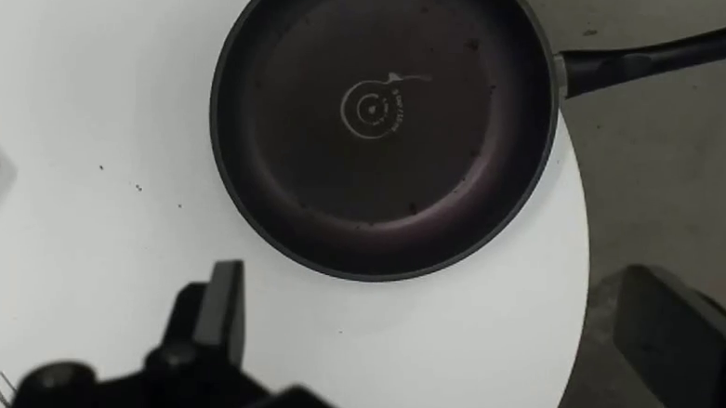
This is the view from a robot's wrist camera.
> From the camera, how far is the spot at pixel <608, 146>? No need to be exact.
148 centimetres or so.
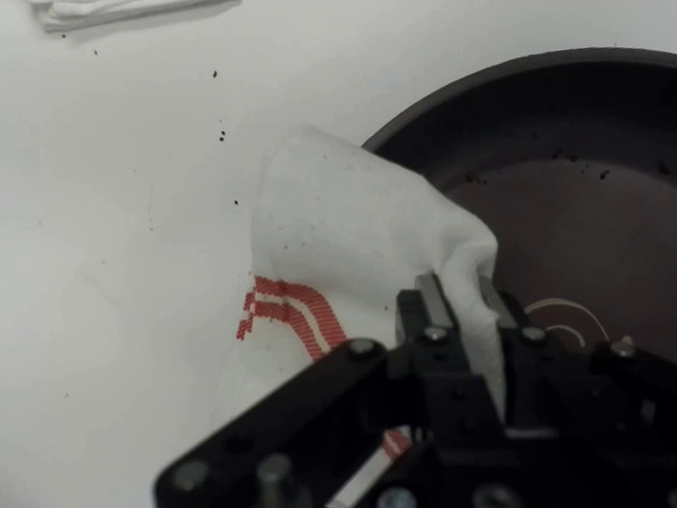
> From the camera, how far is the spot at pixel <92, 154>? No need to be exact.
35 centimetres or so.
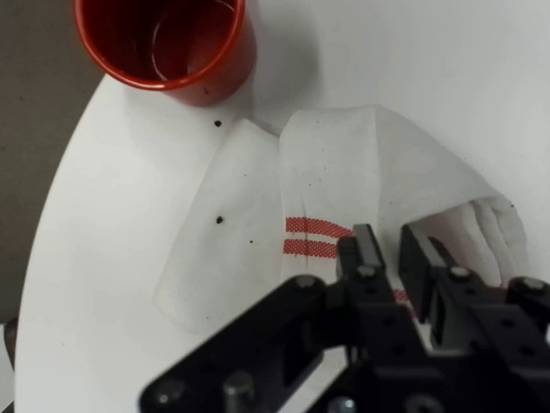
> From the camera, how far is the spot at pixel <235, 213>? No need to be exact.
28 centimetres or so.
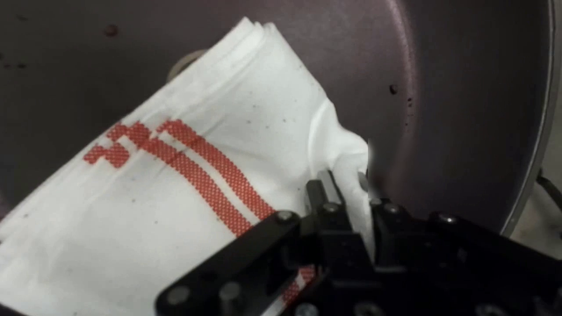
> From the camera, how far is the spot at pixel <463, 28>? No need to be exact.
17 centimetres or so.
